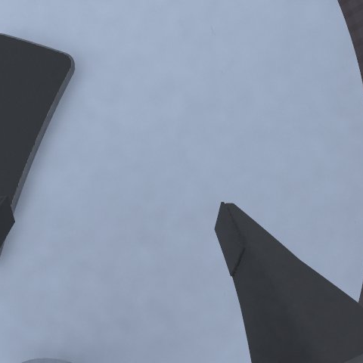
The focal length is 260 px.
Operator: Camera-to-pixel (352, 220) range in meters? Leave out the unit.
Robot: 0.238
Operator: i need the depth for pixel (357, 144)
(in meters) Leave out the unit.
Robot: 0.240
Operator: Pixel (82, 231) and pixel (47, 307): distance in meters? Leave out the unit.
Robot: 0.063
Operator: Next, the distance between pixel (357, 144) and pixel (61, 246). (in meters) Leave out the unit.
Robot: 0.301
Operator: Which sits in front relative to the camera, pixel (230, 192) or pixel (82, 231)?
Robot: pixel (82, 231)
